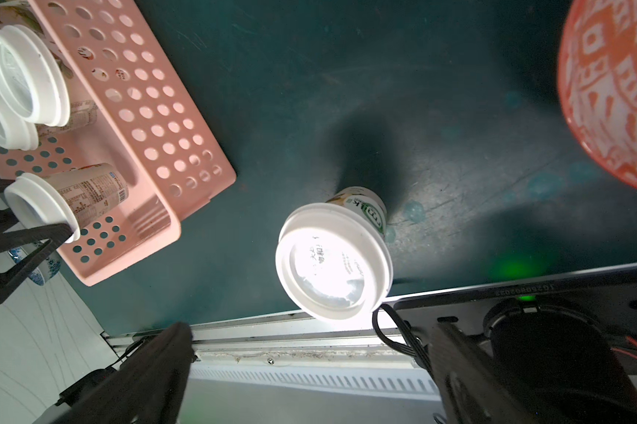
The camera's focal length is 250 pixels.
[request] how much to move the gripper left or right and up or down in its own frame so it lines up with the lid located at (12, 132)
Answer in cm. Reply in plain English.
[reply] In the gripper frame, pointing the fingers straight at the lid located at (12, 132) calls for a shift of 28.6 centimeters left and 3.3 centimeters up.
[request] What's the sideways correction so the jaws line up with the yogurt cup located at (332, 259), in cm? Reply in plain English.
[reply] The horizontal offset in the image from the tool tip to the yogurt cup located at (332, 259) is 1.4 centimeters right.
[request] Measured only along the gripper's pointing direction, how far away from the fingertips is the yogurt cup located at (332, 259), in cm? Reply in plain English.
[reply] The axial distance from the jaws to the yogurt cup located at (332, 259) is 4.7 centimeters.
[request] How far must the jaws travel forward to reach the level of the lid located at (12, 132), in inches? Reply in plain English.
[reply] Along where the gripper points, the separation between its tips and the lid located at (12, 132) is 6.9 inches.
